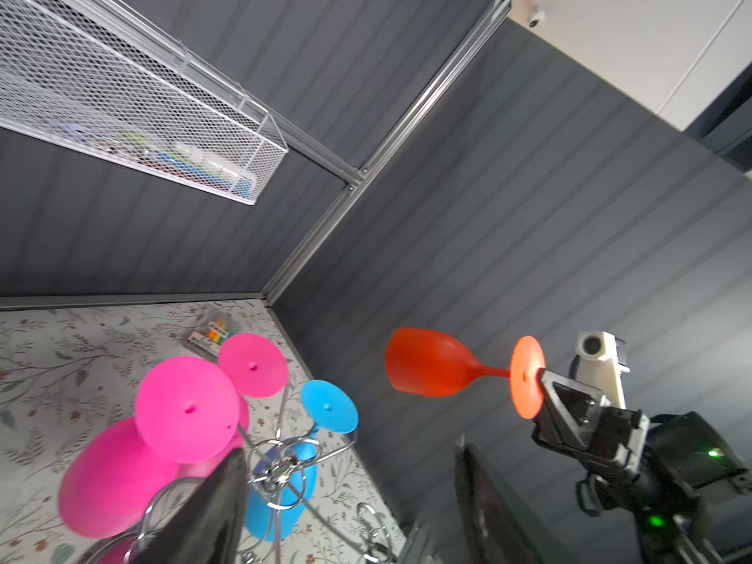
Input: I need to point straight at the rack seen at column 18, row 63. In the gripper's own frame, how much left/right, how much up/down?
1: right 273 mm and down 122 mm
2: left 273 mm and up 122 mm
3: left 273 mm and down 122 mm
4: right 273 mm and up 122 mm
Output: 2
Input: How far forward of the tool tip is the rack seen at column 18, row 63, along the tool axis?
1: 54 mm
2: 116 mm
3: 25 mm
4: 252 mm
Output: 4
